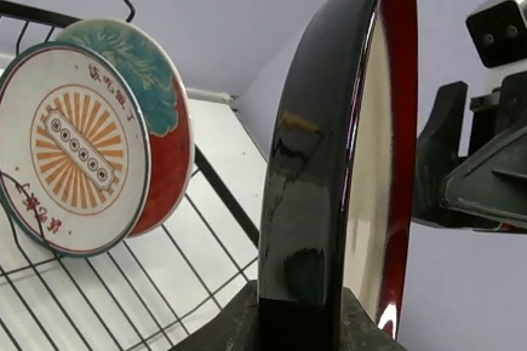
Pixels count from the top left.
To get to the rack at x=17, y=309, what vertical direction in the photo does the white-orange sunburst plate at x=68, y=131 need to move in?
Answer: down
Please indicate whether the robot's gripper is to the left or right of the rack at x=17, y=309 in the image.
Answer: right
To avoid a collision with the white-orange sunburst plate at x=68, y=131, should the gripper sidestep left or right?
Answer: right
